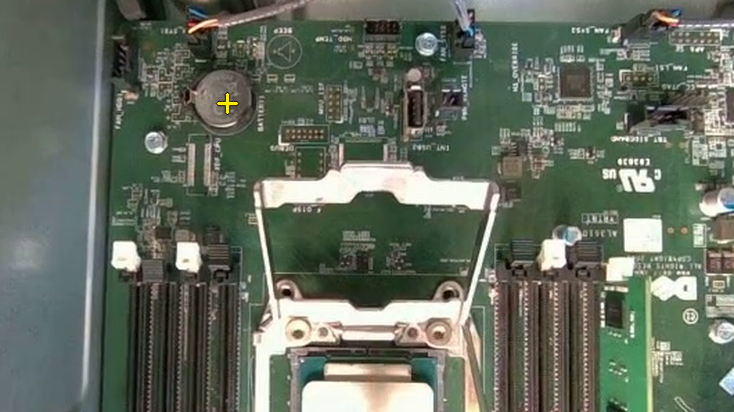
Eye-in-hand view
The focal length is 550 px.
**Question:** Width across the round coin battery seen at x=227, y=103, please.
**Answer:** 2.2cm

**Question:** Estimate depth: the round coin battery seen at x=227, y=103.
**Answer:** 18.6cm

